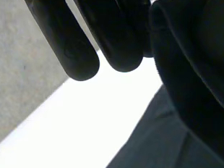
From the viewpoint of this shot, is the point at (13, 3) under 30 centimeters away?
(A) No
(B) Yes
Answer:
A
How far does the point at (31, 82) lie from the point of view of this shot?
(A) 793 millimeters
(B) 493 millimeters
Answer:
A
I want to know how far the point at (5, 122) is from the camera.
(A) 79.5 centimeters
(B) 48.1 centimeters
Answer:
A
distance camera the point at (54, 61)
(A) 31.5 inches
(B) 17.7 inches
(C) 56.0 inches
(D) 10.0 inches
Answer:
A
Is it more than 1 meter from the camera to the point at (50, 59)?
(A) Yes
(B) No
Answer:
B
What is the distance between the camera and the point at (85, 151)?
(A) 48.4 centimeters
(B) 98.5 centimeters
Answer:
A
